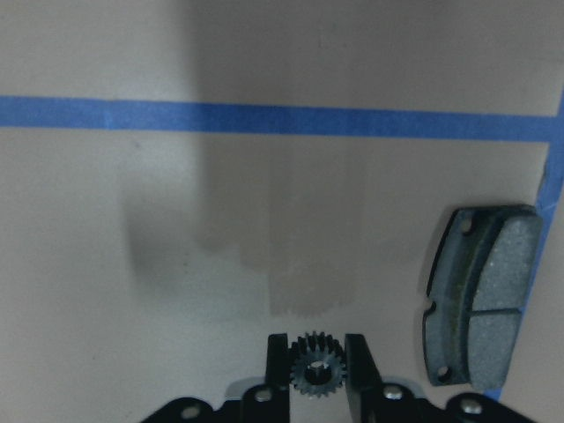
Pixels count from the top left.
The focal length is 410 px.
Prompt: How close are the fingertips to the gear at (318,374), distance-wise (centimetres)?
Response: 0.7 cm

